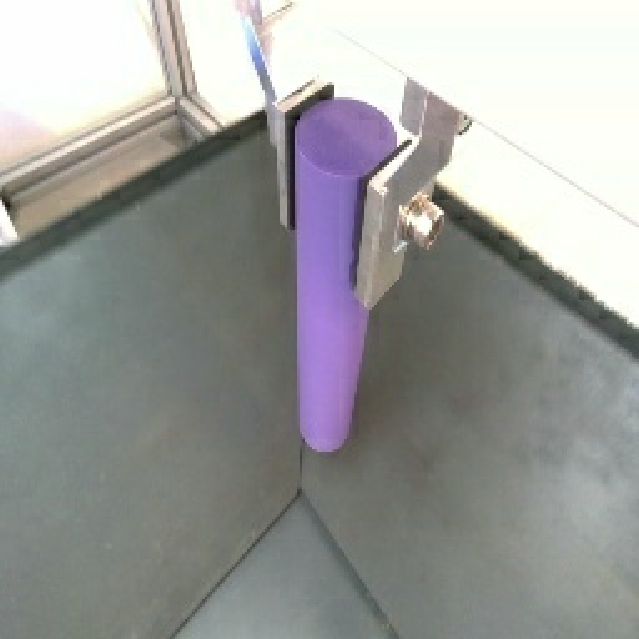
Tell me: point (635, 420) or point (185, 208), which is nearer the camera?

Point (635, 420).

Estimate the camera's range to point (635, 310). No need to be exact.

40 centimetres.

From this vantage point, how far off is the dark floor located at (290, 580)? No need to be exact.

30 centimetres.

